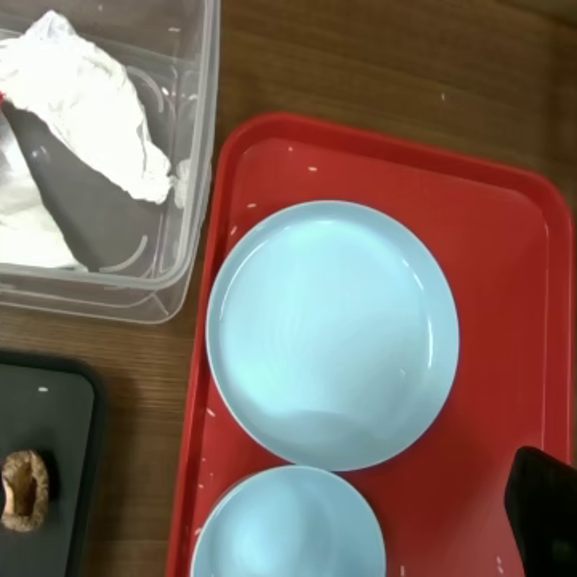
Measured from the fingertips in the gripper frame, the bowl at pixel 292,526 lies 2.2 cm right, 21.9 cm down and 16.8 cm forward.
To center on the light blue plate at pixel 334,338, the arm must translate right.
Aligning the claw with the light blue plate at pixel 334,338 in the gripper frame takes 5.4 cm right and 12.3 cm down.
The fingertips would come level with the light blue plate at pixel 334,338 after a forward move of 24.9 cm.
